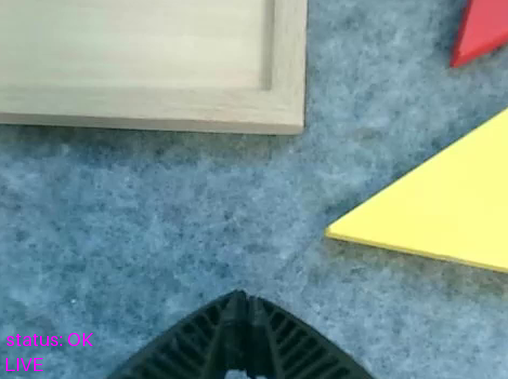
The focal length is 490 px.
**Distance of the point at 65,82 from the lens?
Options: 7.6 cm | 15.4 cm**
15.4 cm

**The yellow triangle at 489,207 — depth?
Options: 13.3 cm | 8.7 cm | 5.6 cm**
13.3 cm

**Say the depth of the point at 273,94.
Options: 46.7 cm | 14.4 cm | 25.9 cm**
14.4 cm

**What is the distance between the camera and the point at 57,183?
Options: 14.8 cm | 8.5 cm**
14.8 cm

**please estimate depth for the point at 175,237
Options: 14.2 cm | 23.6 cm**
14.2 cm

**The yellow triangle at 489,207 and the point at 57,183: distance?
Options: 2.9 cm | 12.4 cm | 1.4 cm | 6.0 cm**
12.4 cm

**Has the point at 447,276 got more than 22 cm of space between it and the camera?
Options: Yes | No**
No

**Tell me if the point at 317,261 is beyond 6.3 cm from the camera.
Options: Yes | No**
Yes

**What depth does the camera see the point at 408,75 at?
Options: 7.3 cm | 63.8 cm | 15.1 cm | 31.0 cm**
15.1 cm

